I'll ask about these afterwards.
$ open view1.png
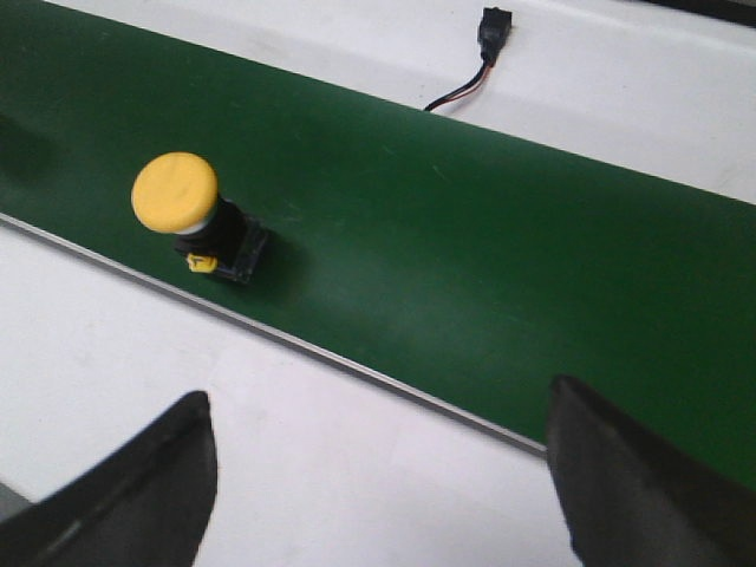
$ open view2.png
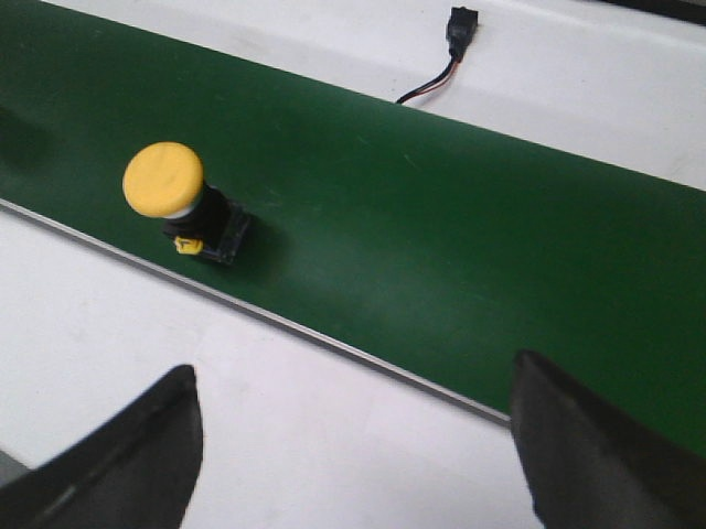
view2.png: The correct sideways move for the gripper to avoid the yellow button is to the right.
